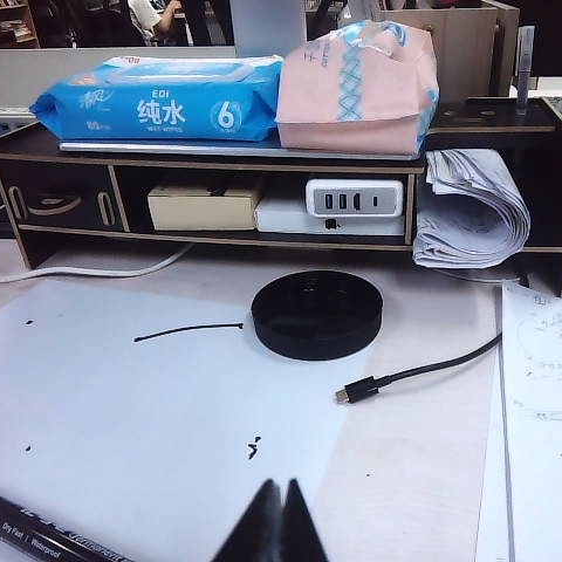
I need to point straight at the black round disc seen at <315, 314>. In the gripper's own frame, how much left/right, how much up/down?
1.1 centimeters to the left and 15.0 centimeters down
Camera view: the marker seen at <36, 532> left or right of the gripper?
left
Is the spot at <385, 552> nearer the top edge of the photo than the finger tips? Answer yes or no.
no
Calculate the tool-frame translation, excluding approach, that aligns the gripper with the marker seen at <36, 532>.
12.9 centimeters to the left and 14.5 centimeters down
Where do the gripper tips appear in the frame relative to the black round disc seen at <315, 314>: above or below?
below
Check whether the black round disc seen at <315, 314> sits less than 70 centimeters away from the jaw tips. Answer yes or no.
yes
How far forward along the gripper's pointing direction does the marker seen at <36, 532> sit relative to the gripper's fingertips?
8.3 centimeters
